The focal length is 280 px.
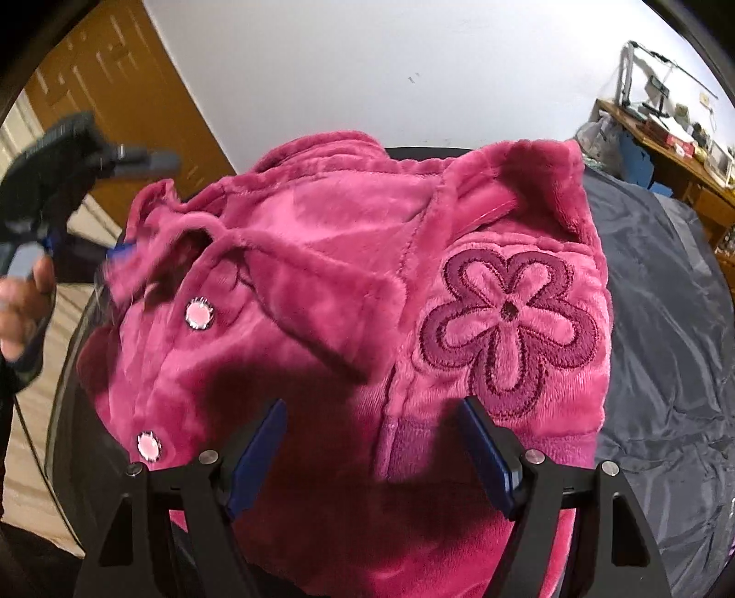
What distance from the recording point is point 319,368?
12.2cm

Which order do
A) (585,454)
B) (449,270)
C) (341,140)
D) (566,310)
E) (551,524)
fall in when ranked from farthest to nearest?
(341,140)
(449,270)
(566,310)
(585,454)
(551,524)

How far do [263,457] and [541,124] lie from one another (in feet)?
4.964

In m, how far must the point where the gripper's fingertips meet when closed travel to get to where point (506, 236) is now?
0.107

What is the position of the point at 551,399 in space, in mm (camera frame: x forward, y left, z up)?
(89, -69, -31)

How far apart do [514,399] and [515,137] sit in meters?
1.443

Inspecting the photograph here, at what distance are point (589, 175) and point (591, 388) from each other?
0.324 m

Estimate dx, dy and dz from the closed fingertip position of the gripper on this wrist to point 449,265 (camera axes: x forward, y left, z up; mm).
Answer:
(3, -37, 62)

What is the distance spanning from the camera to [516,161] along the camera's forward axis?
4.92 inches

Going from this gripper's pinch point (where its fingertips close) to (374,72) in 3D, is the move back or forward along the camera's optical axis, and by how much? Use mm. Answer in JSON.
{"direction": "forward", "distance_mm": 773}

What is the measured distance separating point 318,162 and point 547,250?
18.4 cm

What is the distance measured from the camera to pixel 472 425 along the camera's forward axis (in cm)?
8.5

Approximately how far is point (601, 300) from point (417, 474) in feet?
0.372

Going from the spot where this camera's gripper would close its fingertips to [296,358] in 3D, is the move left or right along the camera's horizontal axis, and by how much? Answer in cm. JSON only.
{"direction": "left", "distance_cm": 3.5}

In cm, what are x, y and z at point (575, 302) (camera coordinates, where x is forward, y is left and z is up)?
(10.3, -9.1, 0.7)

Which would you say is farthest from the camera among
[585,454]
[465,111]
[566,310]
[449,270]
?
[465,111]

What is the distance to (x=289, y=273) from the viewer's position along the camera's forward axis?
0.394 feet

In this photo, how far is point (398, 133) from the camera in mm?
1185

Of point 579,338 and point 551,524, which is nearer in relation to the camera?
point 551,524

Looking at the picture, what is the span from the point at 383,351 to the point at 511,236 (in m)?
0.093

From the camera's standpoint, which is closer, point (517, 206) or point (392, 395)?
point (392, 395)

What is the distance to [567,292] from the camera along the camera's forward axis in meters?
0.106

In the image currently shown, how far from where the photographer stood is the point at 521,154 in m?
0.120

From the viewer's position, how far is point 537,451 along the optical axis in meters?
0.065

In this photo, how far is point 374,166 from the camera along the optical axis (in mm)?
193

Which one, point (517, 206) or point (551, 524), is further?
point (517, 206)

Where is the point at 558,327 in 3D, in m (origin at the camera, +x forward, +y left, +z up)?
(0.100, -0.078, -0.004)
